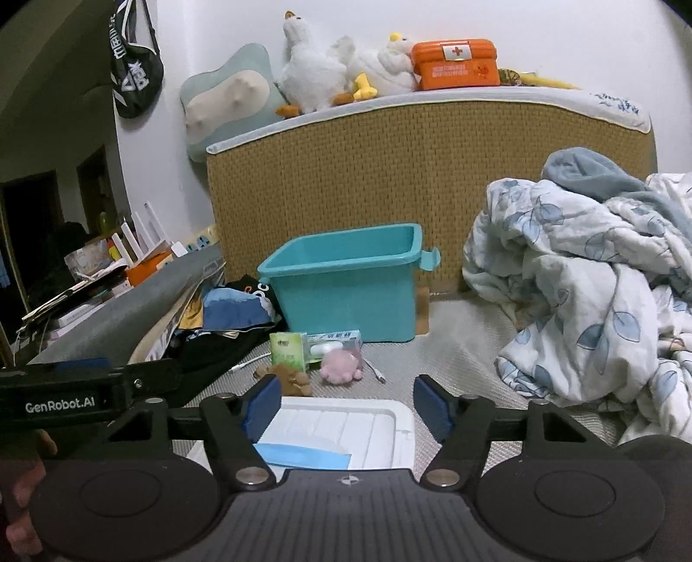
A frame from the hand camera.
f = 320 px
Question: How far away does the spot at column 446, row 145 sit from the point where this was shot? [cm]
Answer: 59.6 cm.

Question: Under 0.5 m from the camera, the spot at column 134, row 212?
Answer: No.

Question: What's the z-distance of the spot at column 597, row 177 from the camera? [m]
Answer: 0.326 m.

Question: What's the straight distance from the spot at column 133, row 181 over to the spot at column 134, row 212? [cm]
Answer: 11.4 cm.

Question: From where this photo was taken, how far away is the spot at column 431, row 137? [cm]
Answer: 59.7 cm.

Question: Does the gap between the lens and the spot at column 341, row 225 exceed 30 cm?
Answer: Yes.

